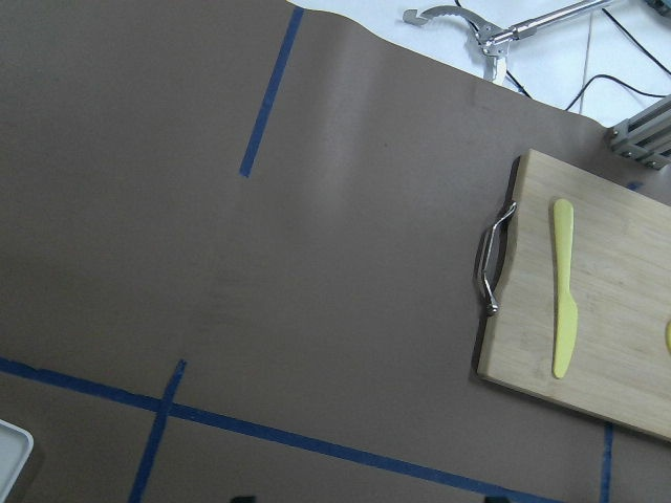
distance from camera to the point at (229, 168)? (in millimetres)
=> Approximately 440 mm
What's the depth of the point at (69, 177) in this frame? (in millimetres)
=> Approximately 407 mm
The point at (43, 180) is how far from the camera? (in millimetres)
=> Approximately 402 mm
